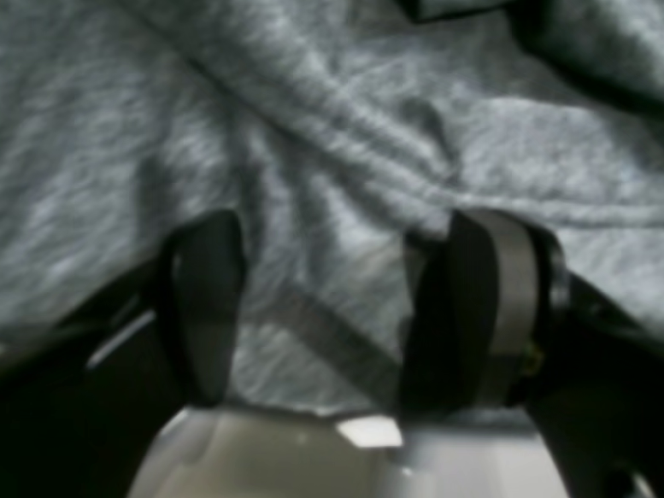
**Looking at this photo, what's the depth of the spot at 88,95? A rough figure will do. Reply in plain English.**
It's roughly 124 mm from the lens.

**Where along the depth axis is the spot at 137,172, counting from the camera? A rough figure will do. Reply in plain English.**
The depth is 120 mm.

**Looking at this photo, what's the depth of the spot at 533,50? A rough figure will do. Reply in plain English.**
Depth: 128 mm.

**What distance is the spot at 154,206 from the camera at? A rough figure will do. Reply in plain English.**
The depth is 119 mm.

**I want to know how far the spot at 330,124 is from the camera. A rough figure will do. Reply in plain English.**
Estimated at 113 mm.

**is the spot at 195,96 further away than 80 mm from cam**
yes

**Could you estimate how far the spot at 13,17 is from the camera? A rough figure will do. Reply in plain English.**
About 124 mm from the camera.

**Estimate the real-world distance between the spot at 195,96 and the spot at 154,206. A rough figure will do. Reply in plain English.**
It's about 30 mm.

